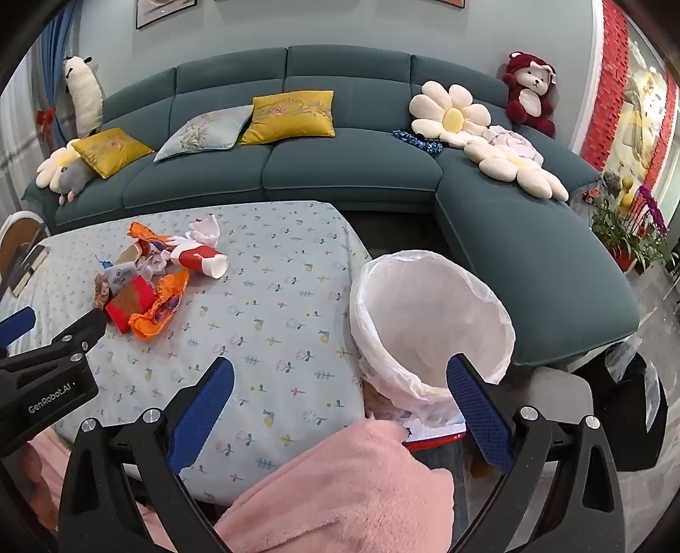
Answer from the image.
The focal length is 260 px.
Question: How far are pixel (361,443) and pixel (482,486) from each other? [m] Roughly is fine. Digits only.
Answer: 0.64

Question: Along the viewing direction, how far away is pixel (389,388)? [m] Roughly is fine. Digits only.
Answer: 0.29

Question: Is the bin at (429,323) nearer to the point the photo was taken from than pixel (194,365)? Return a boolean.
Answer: false

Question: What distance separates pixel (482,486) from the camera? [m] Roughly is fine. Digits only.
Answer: 0.51

